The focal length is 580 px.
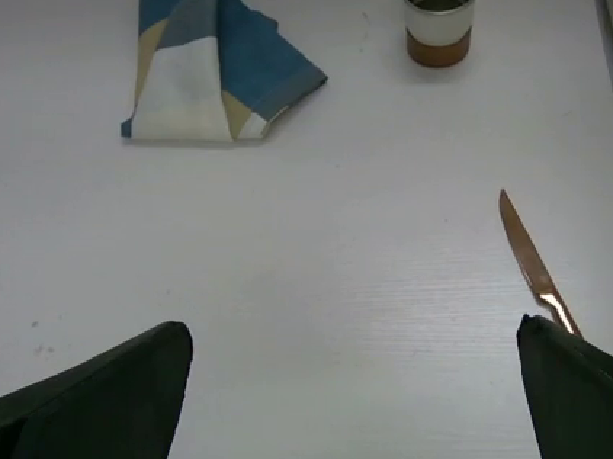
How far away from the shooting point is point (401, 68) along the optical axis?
2.046 ft

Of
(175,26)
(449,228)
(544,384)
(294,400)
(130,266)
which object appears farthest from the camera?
(175,26)

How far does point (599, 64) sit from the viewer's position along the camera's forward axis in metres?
0.58

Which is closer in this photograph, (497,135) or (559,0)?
(497,135)

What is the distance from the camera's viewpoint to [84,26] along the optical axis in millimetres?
735

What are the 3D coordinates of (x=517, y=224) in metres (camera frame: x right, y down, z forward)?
(0.197, -0.005, 0.517)

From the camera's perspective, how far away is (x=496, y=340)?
1.551ft

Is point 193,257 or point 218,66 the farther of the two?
point 218,66

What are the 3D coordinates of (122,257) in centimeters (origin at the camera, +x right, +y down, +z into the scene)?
(-17.5, 2.8, 57.5)

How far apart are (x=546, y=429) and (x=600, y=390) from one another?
34mm

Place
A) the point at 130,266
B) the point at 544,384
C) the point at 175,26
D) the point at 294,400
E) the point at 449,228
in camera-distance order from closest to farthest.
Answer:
the point at 544,384, the point at 294,400, the point at 449,228, the point at 130,266, the point at 175,26

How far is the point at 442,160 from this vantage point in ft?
1.85

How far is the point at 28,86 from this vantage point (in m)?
0.70

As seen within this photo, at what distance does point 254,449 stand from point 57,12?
593 mm

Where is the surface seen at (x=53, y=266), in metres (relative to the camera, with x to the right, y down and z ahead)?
(-0.244, 0.037, 0.586)

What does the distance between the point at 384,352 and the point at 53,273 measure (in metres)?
0.33

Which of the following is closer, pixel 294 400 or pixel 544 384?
pixel 544 384

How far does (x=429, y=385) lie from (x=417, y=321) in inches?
2.23

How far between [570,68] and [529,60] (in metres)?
0.04

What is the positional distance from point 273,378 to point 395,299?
0.13 metres

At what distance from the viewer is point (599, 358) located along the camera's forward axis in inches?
4.02

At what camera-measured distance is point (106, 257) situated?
57.8 cm

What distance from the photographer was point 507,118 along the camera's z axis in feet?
1.88
